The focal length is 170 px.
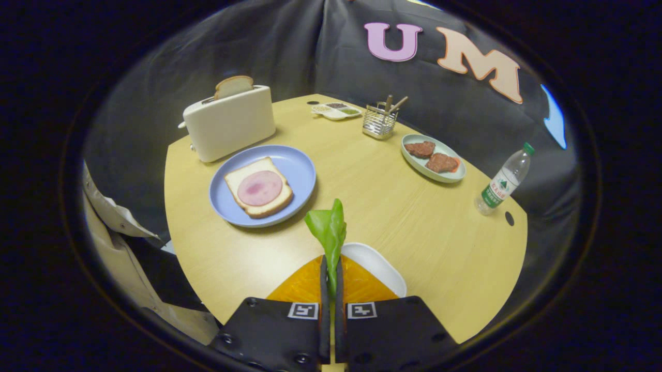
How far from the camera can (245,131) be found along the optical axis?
34.5 centimetres

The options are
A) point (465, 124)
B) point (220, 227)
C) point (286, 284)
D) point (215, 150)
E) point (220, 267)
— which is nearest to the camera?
point (286, 284)

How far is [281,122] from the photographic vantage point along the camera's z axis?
516 millimetres

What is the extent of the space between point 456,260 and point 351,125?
1.698 feet

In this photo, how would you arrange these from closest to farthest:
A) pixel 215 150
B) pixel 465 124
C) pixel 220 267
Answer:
1. pixel 220 267
2. pixel 215 150
3. pixel 465 124

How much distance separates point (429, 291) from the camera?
0.189 meters

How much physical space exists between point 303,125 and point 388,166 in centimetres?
30.9

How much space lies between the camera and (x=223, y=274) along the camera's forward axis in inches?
7.34

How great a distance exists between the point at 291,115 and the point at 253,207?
477mm

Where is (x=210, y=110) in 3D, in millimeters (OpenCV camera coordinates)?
(-260, -195, 237)

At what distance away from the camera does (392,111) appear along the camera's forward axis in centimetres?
40.0

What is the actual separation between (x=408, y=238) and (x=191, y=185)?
1.559 feet

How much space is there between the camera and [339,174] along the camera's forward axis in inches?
13.90

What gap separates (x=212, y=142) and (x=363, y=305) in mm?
422

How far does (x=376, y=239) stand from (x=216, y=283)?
272mm

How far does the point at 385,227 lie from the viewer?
27.2cm

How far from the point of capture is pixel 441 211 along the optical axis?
11.87 inches

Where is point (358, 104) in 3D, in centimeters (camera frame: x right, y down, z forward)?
(11.7, -53.6, 77.7)

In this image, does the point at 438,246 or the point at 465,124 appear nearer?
the point at 438,246

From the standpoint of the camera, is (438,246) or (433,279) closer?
(433,279)

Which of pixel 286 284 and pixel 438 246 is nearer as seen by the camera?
pixel 286 284

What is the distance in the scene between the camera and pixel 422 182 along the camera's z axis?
0.357 meters

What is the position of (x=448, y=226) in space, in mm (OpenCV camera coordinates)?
(221, 76, 277)
